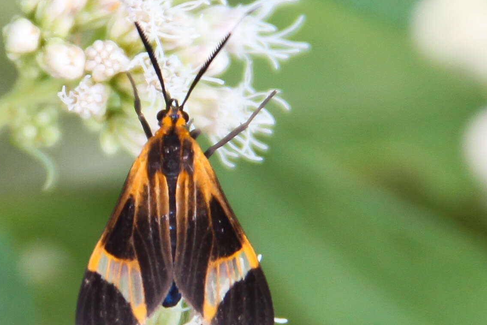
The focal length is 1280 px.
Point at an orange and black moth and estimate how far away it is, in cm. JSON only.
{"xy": [173, 240], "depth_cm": 8.4}
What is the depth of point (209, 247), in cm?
8.5
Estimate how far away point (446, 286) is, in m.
0.110
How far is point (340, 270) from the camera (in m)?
0.111
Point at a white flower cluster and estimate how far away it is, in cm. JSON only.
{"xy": [170, 22], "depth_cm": 8.4}
